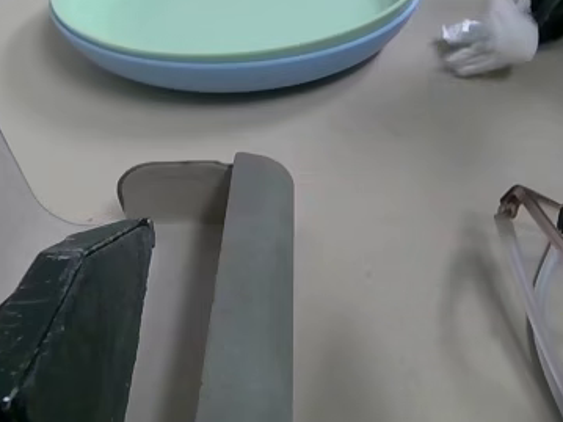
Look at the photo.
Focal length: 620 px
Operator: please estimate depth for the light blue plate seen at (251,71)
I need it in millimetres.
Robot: I'd estimate 254 mm.
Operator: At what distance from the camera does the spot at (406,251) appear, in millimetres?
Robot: About 204 mm from the camera.
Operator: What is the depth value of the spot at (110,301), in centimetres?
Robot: Around 8.5 cm.
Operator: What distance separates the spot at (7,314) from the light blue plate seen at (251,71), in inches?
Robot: Approximately 7.8 in.
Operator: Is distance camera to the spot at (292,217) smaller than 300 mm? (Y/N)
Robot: Y.
